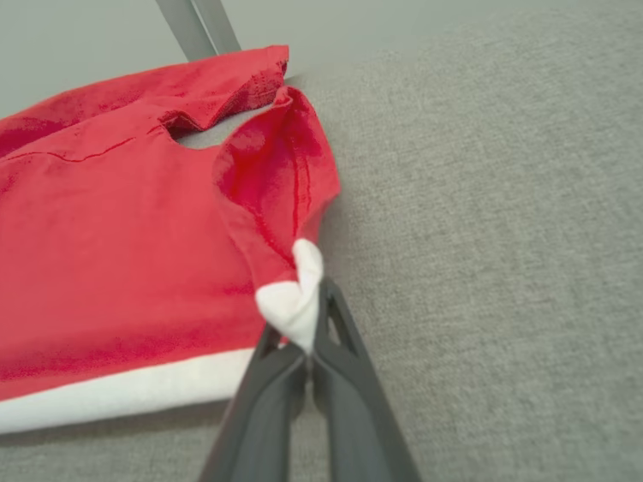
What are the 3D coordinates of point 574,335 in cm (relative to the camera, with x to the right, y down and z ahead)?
(6.4, 2.4, 10.9)

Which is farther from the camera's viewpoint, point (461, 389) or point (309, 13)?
point (309, 13)

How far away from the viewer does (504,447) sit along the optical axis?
0.10 metres

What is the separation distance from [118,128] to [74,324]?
0.14 meters

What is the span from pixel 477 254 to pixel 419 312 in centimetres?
2.7

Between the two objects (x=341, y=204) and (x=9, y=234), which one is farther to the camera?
(x=9, y=234)

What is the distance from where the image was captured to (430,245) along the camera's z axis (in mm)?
142

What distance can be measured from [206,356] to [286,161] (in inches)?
3.64

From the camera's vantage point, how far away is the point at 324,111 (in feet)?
0.76

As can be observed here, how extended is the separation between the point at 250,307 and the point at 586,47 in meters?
0.19

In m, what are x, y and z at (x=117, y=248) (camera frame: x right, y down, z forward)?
(-0.087, 0.003, 0.177)

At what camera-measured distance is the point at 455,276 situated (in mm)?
131

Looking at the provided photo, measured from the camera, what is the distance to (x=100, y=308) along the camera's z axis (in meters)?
0.15

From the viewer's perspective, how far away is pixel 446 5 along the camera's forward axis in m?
0.52

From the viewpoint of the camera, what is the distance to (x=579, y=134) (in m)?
0.16

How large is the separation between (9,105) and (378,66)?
2.012ft

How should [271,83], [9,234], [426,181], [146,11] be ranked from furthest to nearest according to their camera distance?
[146,11]
[271,83]
[9,234]
[426,181]

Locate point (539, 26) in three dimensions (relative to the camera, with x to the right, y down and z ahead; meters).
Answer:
(0.112, -0.111, 0.228)

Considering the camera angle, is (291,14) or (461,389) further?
(291,14)

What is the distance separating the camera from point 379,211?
160mm

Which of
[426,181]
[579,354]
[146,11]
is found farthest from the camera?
[146,11]

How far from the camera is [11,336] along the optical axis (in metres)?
0.16

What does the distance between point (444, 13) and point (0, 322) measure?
0.55 m
